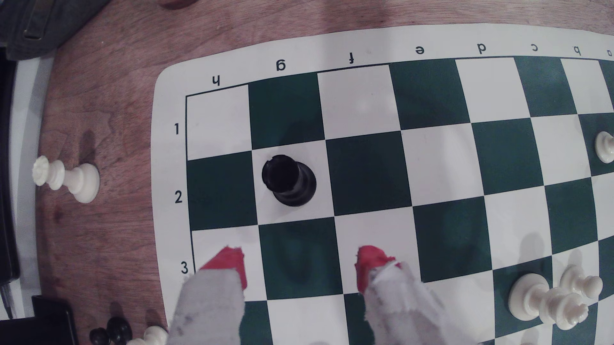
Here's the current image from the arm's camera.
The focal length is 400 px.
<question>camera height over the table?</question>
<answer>18.5 cm</answer>
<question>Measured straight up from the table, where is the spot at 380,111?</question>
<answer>0.0 cm</answer>
